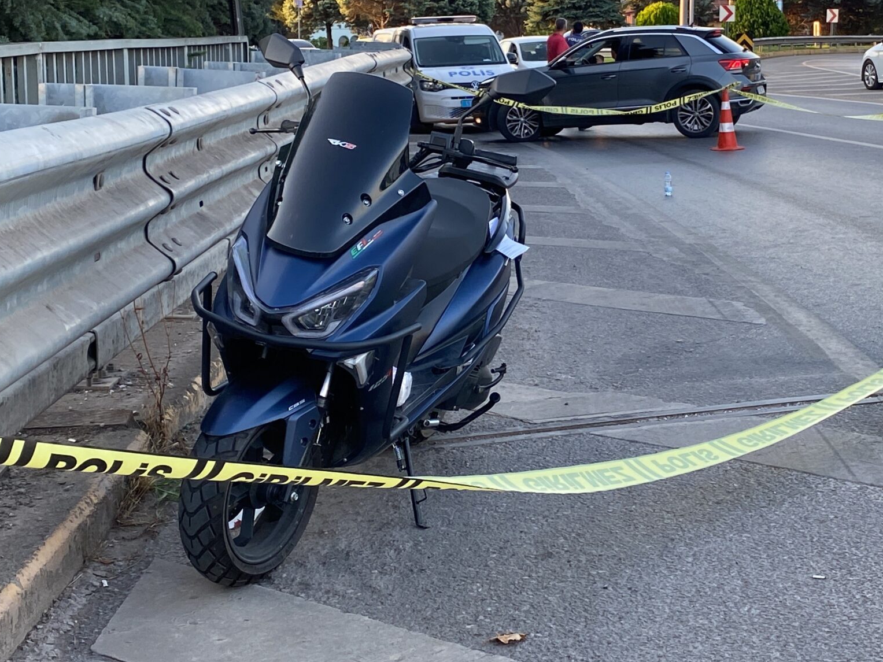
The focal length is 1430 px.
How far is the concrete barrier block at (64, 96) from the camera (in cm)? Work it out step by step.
Opposite edges: (38, 93), (84, 95)
Actual span ≈ 26.0 cm
Span in the image = √((84 − 38)² + (95 − 93)²) = 46 px
Distance = focal length × actual span ÷ span in the image = 1430 × 26.0 ÷ 46 = 808.3 cm
